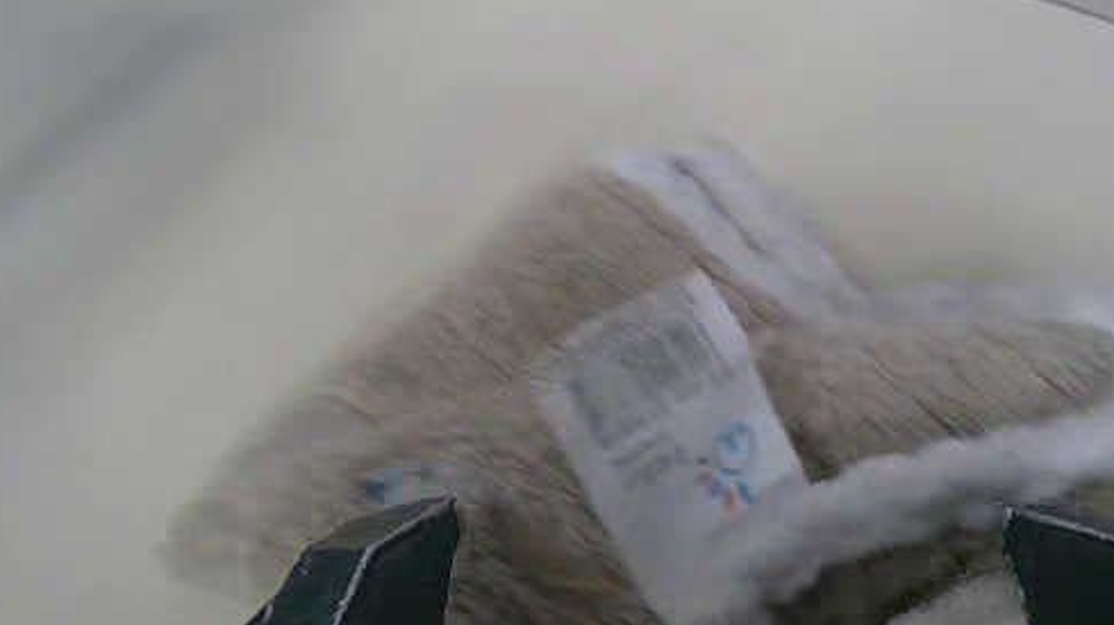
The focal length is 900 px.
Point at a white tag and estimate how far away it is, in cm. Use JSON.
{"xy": [662, 421], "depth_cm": 11.7}
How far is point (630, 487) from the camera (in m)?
0.114
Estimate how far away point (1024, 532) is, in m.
0.095
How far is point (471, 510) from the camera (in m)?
0.117
